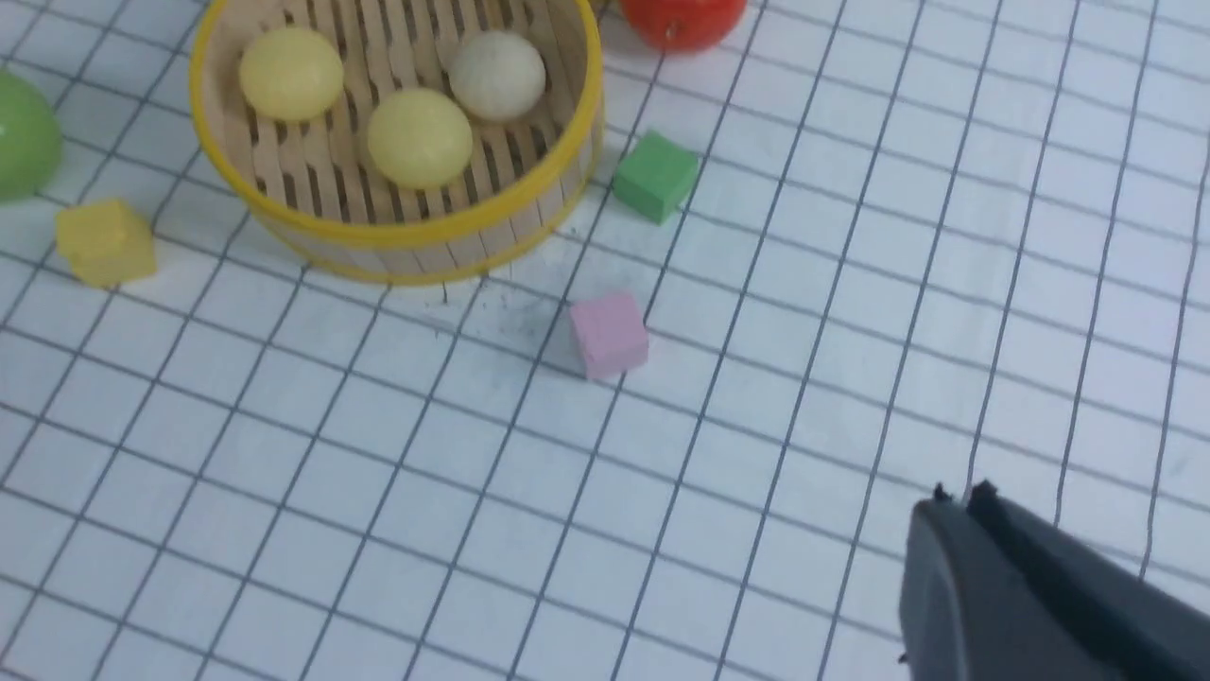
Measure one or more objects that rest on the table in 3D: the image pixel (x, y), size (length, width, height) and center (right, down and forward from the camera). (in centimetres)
pink cube: [610, 332], [3.5, 3.5, 3.7], [0.2, 0.0, 46.1] cm
yellow cube: [106, 244], [4.2, 3.6, 3.6], [-27.2, -5.1, 48.6] cm
green cube: [659, 174], [3.7, 3.7, 3.3], [3.0, -9.1, 49.6] cm

